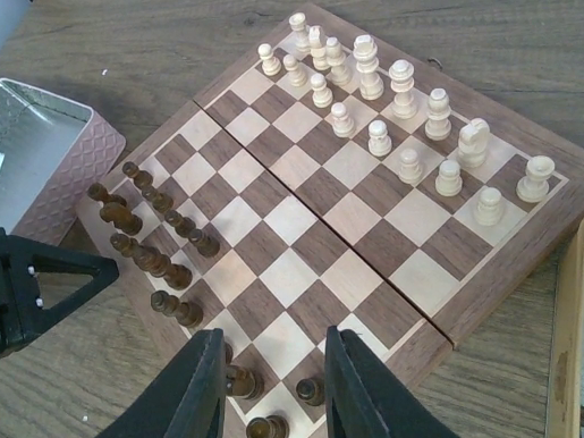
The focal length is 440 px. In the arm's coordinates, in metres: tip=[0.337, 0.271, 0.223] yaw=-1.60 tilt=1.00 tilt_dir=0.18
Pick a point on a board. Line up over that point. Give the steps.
Board: at (456, 266)
Where the gripper would land: (382, 420)
Error right in the image: about 0.057 m
Error up in the image: about 0.080 m
Image right, in the arm's axes = (cos(yaw), sin(yaw)) = (cos(-1.60), sin(-1.60)) = (-0.029, -1.000)
Image up, in the arm's axes = (-sin(yaw), cos(yaw)) = (1.000, -0.029)
Move = error right * image right + error up * image up = 0.057 * (-0.029, -1.000) + 0.080 * (1.000, -0.029) = (0.078, -0.059) m
Goal = tip + move = (0.337, 0.271) + (0.078, -0.059) = (0.415, 0.212) m
Distance to move = sqrt(0.078^2 + (-0.059)^2) = 0.098 m
Lined up to begin with (within 0.02 m)? 0.098 >= 0.02, so no
